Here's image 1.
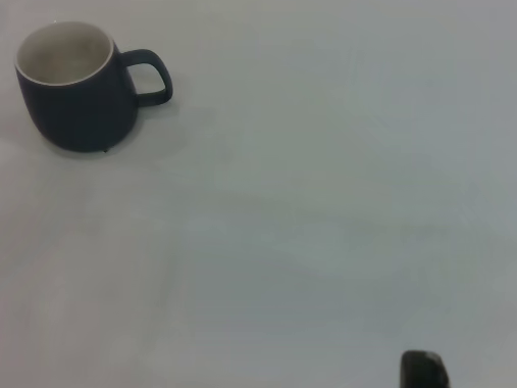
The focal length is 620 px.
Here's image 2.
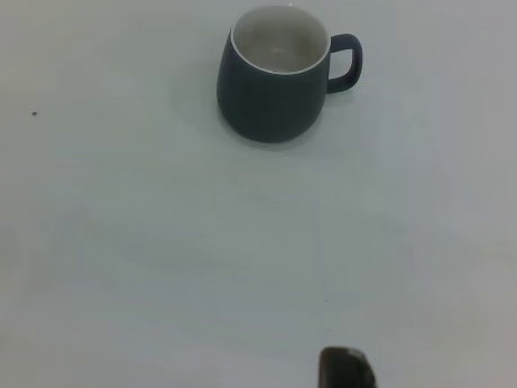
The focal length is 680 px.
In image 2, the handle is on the right.
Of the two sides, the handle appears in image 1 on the left.
